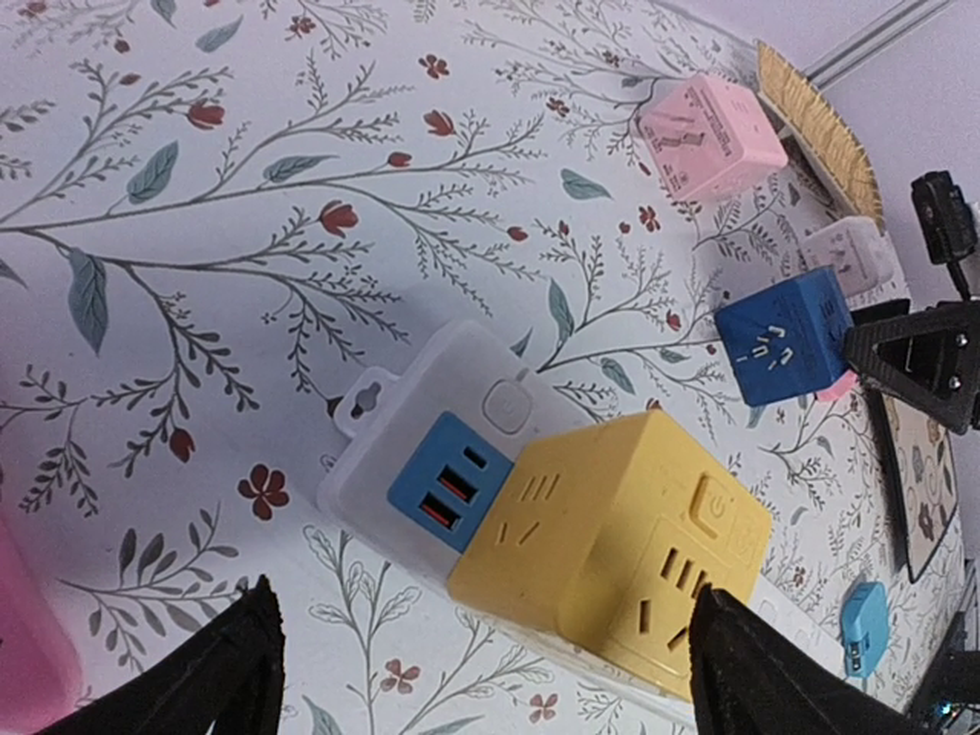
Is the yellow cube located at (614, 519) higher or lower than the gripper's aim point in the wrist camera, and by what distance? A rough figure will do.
up: 0.01 meters

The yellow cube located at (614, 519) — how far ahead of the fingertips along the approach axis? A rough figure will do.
around 0.02 meters

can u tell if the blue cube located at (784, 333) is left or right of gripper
right

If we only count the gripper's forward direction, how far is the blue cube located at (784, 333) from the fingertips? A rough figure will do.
around 0.16 meters

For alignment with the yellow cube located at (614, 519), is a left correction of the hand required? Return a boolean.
false

